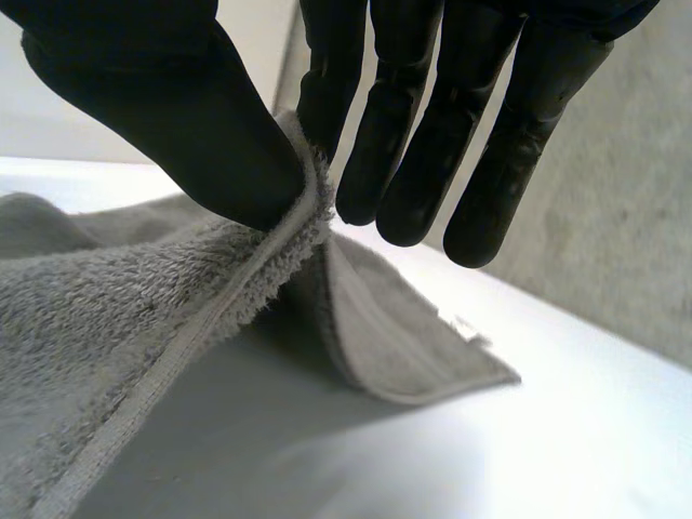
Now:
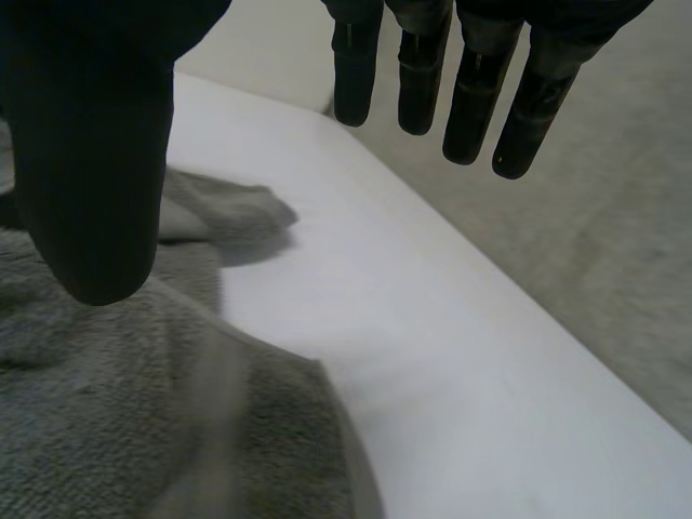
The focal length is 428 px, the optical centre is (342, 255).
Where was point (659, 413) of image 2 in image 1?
[677, 364]
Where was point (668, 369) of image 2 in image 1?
[671, 318]
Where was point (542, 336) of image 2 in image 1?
[548, 323]
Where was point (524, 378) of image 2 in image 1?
[558, 369]
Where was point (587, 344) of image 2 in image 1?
[588, 318]
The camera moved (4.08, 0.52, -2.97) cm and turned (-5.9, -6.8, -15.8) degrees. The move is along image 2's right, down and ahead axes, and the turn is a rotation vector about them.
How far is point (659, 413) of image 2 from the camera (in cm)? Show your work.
Same point in image 1: (677, 364)
Lens distortion: small
Without the rotation = (677, 364) rotated by (5.9, 6.8, 15.8) degrees = (712, 427)
Disparity in x = 712 − 659 = 53 px
Pixels from centre = 712 − 342 = 370 px
Depth = (focal length × move right − pixels from centre × move ahead) / disparity = (428 × 4.08 − 370 × (-2.97)) / 53 = (1746.24 − (-1098.9)) / 53 = 2845.14 / 53 = 53.7 cm
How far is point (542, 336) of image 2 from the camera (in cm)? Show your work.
Same point in image 1: (548, 323)
Lens distortion: small
Without the rotation = (548, 323) rotated by (5.9, 6.8, 15.8) degrees = (587, 345)
Disparity in x = 587 − 542 = 45 px
Pixels from centre = 587 − 342 = 245 px
Depth = (focal length × move right − pixels from centre × move ahead) / disparity = (428 × 4.08 − 245 × (-2.97)) / 45 = (1746.24 − (-727.65)) / 45 = 2473.89 / 45 = 55.0 cm
